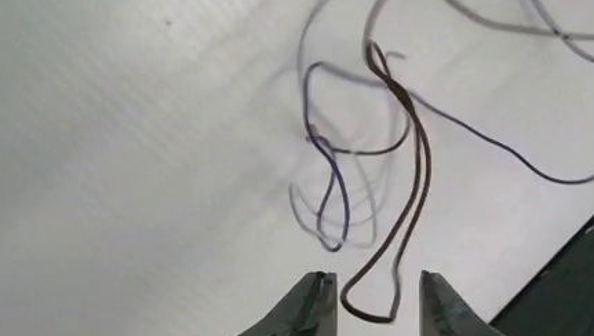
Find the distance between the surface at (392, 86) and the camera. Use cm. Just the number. 29.2
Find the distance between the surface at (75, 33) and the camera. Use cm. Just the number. 25.1
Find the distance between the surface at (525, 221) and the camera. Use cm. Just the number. 33.0
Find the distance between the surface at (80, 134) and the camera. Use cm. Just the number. 25.9
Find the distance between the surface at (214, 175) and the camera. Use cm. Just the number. 28.0
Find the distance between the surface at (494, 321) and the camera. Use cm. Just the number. 34.2
